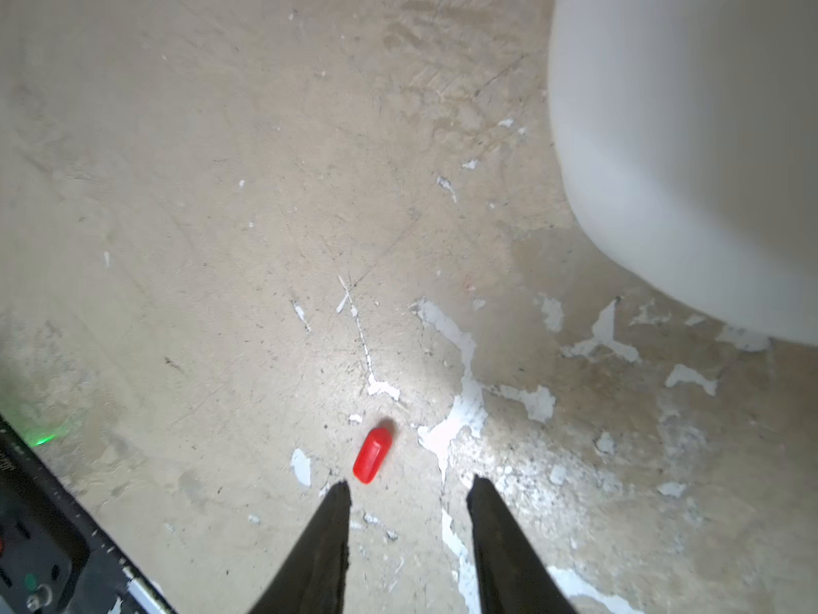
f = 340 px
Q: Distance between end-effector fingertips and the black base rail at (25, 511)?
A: Looks like 289 mm.
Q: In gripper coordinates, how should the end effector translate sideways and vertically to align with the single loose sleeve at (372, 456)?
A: It's 17 mm to the left and 35 mm down in the gripper's frame.
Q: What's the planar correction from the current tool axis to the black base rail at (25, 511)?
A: Aligning the claw with the black base rail at (25, 511) in the gripper frame takes 249 mm to the left and 122 mm down.
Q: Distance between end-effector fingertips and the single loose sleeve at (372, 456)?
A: Looks like 60 mm.
